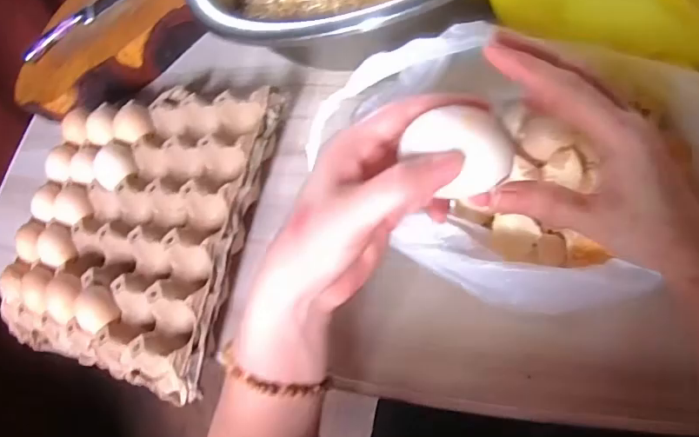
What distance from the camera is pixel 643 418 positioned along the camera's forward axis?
28.6 cm

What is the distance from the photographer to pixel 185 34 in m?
0.655

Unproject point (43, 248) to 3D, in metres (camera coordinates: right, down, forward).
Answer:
(-0.328, 0.028, 0.497)

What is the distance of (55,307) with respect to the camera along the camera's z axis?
46.1cm

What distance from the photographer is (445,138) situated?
0.814 ft

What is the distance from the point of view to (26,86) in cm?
68.6

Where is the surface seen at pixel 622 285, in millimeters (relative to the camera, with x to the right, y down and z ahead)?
(170, 43, 302)

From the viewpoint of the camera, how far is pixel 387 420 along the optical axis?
590 mm

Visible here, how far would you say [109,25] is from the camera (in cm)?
65.6

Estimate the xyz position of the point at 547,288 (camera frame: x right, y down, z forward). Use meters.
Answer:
(0.127, 0.046, 0.327)

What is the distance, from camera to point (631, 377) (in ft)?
0.988

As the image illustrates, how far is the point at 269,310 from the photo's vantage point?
279 mm
